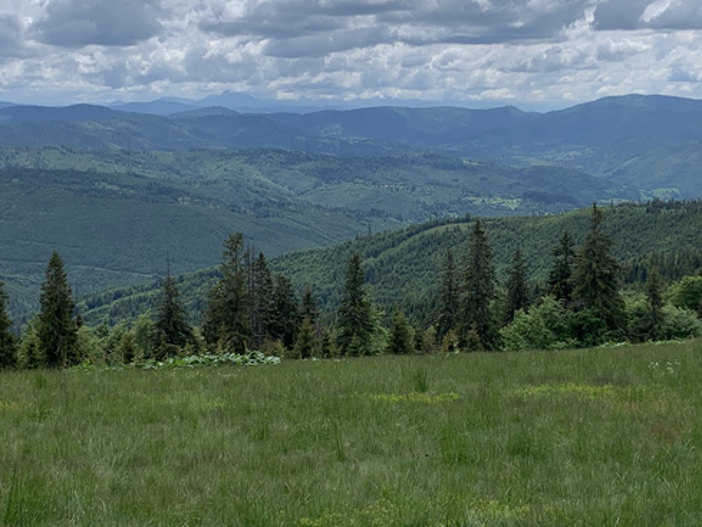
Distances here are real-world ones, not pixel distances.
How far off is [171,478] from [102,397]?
6.45 metres

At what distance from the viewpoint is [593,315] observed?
66475 mm

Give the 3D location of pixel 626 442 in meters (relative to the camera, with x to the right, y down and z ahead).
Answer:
(3.56, 2.32, 9.30)

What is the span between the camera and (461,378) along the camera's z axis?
16024mm

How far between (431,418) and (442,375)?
5.57 meters

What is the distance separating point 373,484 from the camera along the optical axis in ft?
25.8

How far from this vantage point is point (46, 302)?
7257 cm

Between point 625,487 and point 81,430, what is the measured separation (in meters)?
7.47

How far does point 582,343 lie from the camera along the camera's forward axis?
66.3 m

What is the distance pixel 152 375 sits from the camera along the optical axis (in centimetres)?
1880

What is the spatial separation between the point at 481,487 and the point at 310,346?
71.2 m

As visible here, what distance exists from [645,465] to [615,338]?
62.4 metres

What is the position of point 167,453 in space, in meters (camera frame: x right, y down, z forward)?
(-2.22, 2.31, 9.43)

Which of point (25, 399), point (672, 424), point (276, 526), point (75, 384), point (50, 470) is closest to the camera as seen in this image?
point (276, 526)

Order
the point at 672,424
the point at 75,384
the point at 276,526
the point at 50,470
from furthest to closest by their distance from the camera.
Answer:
the point at 75,384 → the point at 672,424 → the point at 50,470 → the point at 276,526

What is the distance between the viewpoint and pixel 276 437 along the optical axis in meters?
10.2

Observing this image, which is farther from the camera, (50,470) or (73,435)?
(73,435)

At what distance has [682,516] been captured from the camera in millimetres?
6721

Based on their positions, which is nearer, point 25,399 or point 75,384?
point 25,399

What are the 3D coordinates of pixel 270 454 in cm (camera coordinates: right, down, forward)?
(-96, 232, 928)

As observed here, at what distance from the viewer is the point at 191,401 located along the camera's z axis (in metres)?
13.2

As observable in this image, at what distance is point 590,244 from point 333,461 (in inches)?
2425
